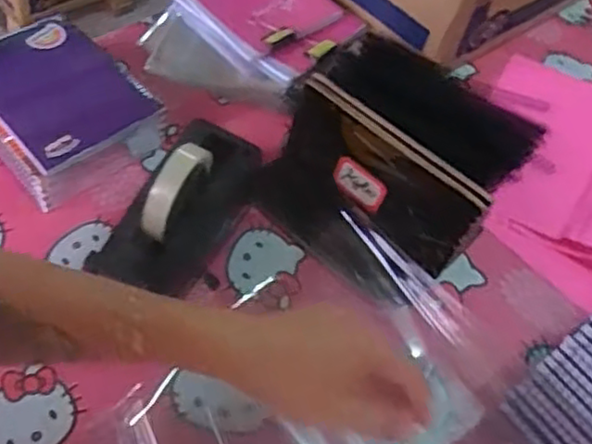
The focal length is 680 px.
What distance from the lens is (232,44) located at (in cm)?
87.3

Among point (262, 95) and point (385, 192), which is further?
point (262, 95)

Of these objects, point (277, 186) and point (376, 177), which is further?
point (277, 186)

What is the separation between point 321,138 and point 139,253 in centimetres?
22.8

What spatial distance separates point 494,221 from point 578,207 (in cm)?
9.9

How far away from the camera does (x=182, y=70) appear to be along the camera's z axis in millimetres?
833

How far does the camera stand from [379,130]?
0.648 metres

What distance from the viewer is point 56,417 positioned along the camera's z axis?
21.50 inches

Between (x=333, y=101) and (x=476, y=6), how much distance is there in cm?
29.7

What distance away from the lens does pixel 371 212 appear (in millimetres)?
709

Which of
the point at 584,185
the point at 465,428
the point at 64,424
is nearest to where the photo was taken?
the point at 64,424

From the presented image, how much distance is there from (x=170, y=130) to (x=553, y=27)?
1.962 feet

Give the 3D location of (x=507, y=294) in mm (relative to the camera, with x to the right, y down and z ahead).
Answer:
(195, 64, 727)

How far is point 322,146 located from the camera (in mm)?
705

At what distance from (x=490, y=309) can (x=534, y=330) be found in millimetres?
41

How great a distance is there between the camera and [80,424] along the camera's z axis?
0.548m

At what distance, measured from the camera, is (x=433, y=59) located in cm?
88.0

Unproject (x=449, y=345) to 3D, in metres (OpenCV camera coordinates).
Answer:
(0.131, 0.106, 0.674)

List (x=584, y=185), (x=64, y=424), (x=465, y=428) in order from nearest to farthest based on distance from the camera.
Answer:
(x=64, y=424) → (x=465, y=428) → (x=584, y=185)

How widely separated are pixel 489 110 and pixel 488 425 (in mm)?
387

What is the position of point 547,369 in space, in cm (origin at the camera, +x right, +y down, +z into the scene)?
(18.7, 10.9, 60.2)

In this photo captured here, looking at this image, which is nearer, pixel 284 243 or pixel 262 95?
pixel 284 243

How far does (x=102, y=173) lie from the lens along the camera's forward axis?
67.9 centimetres
